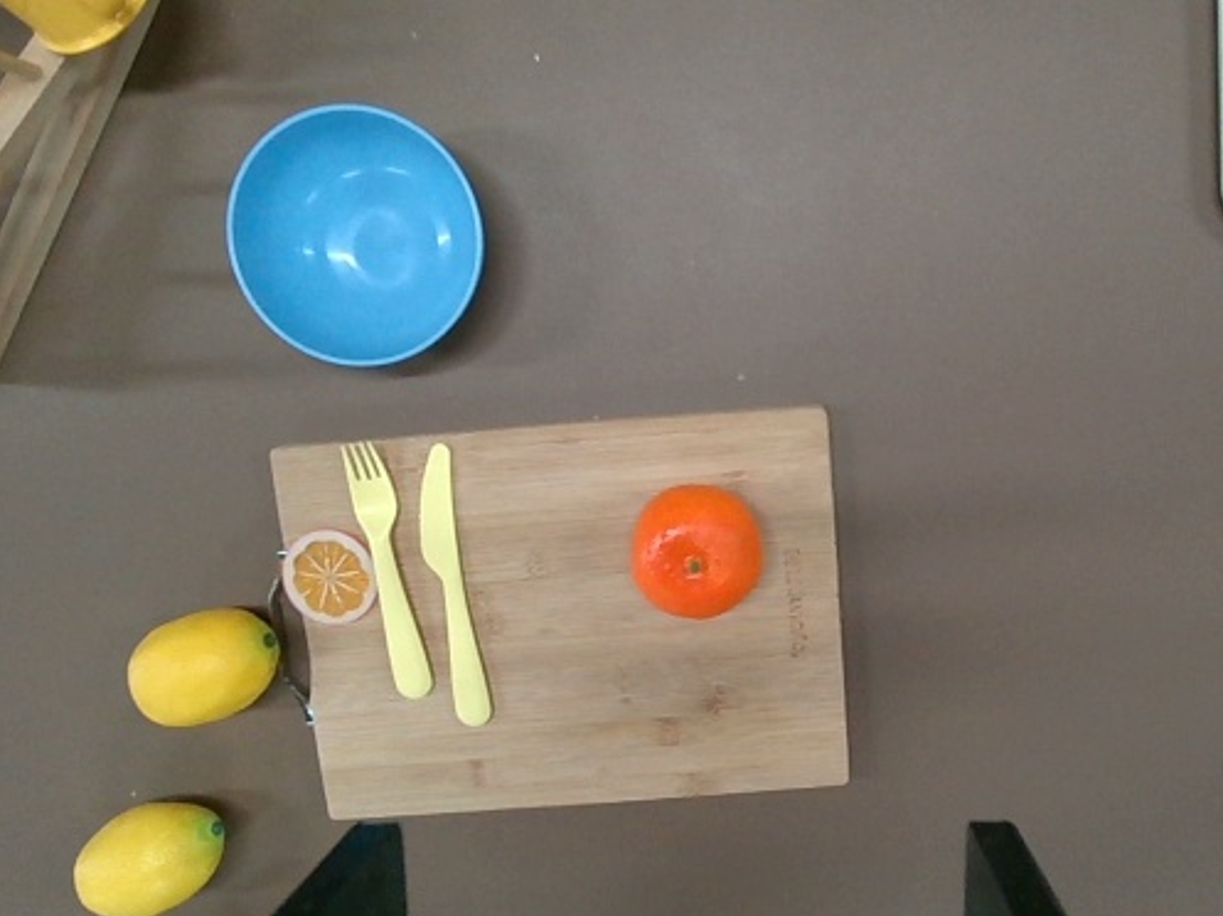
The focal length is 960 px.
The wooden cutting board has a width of 32 centimetres.
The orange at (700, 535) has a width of 7 centimetres.
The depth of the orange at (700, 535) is 51 centimetres.
